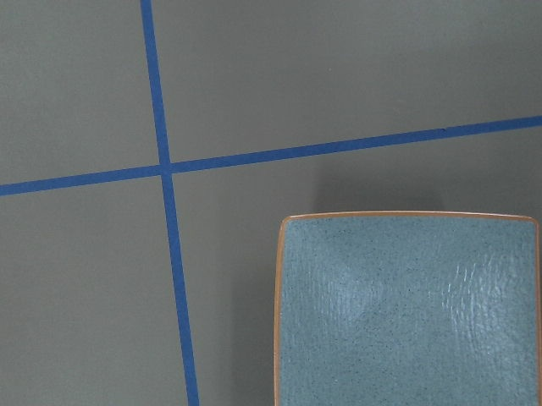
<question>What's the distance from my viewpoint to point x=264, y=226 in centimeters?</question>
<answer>37.5</answer>
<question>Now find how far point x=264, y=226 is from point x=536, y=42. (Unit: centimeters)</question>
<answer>32.5</answer>
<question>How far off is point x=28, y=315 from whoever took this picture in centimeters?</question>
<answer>36.9</answer>
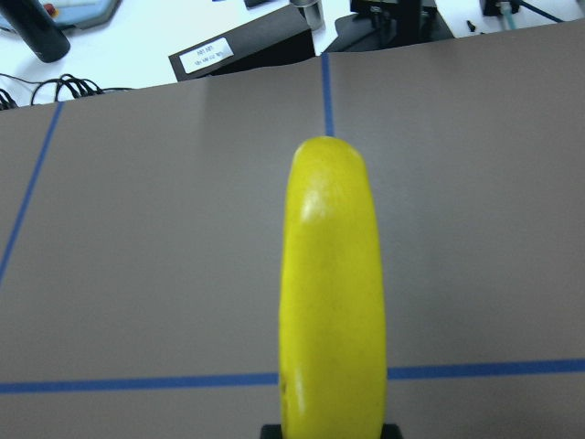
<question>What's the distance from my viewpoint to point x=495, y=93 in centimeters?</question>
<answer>47.8</answer>
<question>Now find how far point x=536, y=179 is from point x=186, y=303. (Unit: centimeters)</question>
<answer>37.8</answer>
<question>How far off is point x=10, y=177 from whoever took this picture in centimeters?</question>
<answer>62.0</answer>
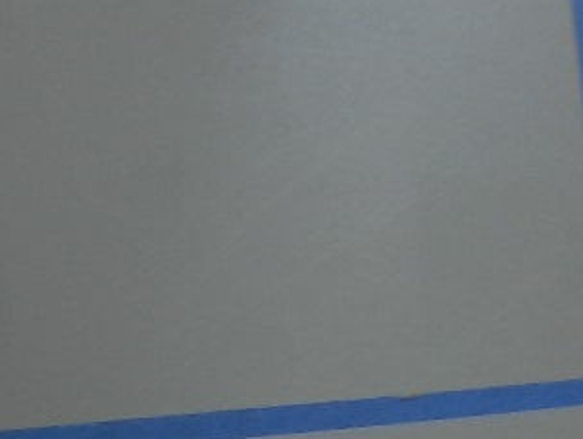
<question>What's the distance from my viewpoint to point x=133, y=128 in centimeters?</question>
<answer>31.1</answer>
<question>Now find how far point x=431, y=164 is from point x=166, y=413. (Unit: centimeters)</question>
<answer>13.6</answer>
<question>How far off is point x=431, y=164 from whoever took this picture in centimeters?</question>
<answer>34.4</answer>
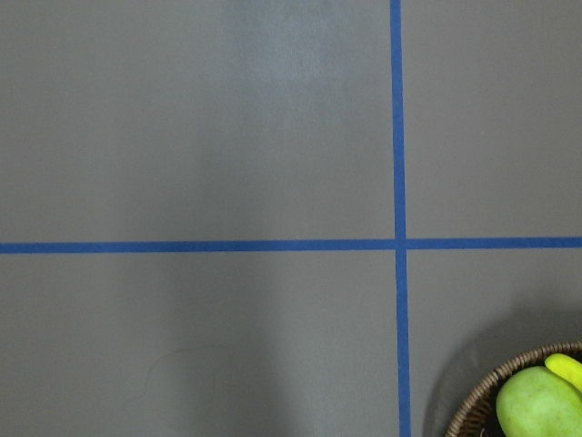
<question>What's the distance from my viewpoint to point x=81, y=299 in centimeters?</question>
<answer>37.7</answer>
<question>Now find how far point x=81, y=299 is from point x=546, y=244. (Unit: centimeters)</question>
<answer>42.5</answer>
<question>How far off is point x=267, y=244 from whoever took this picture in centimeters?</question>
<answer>38.1</answer>
